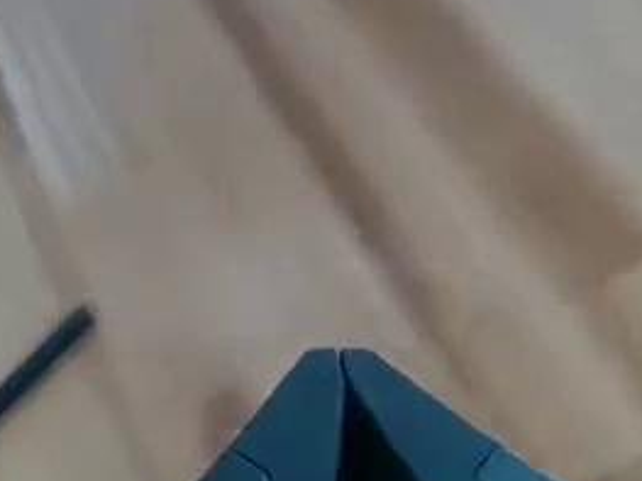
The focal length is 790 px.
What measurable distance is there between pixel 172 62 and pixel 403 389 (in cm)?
24.6

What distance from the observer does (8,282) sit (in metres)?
0.261

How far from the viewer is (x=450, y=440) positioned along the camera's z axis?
7.8cm

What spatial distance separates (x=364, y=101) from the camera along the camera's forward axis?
29.8 cm

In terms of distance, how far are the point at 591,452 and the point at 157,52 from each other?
0.704 ft

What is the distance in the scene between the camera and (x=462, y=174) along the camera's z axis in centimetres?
27.9

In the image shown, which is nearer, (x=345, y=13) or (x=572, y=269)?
(x=572, y=269)

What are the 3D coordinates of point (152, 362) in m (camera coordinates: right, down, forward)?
(-0.053, 0.038, 0.245)

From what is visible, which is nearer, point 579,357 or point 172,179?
point 579,357

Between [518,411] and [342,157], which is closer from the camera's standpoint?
[518,411]

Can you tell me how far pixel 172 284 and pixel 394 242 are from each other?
75 mm

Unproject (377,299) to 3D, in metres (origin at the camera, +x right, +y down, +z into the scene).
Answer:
(0.017, 0.019, 0.255)

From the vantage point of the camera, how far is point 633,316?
25.0 cm

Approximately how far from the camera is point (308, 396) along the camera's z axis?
0.088 metres

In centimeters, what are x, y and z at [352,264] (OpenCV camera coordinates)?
(1.0, 0.8, 26.2)

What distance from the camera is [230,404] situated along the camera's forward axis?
0.238 metres

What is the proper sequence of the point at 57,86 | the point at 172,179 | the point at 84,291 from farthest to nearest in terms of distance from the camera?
the point at 57,86, the point at 172,179, the point at 84,291

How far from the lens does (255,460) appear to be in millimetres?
72

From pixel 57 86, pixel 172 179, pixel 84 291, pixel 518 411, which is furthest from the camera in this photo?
pixel 57 86

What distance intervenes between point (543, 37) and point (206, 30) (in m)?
0.133

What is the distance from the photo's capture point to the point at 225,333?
0.820ft

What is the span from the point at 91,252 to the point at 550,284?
0.498ft

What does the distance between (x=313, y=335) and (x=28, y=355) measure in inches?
3.59
